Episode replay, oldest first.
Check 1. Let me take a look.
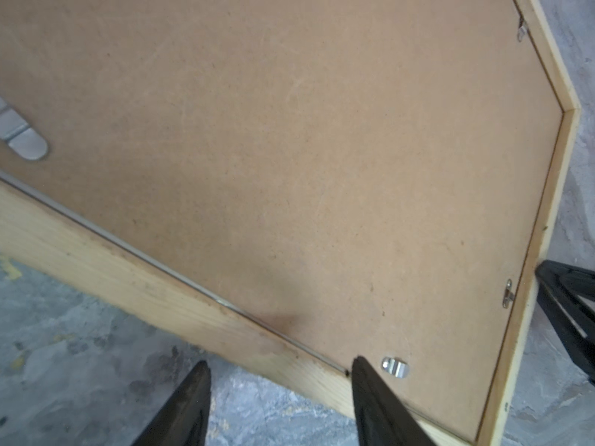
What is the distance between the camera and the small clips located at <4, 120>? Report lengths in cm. 7.1
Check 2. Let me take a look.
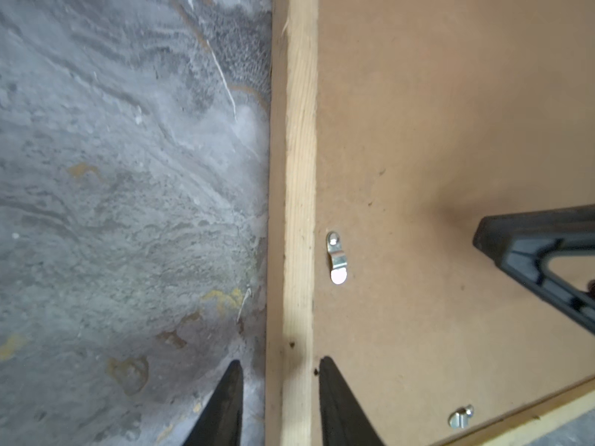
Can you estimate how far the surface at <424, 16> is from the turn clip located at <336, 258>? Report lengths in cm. 13.4
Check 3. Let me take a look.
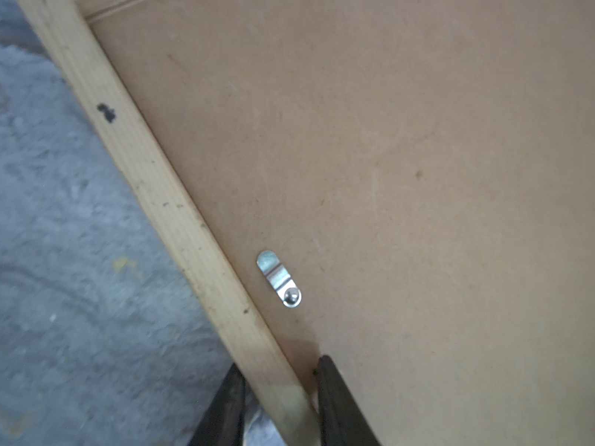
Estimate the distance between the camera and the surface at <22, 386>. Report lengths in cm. 8.1
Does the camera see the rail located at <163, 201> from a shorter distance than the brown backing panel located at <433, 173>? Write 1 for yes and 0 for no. 1
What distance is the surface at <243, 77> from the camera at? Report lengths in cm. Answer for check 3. 10.3
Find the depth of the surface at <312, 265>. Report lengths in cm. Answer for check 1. 12.2
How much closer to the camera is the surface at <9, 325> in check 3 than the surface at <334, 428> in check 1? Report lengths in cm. 5.8
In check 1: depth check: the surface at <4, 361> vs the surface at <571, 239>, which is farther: surface at <571, 239>
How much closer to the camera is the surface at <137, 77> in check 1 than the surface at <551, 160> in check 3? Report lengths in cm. 4.8
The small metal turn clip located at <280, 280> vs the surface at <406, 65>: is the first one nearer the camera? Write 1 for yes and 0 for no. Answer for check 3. 1
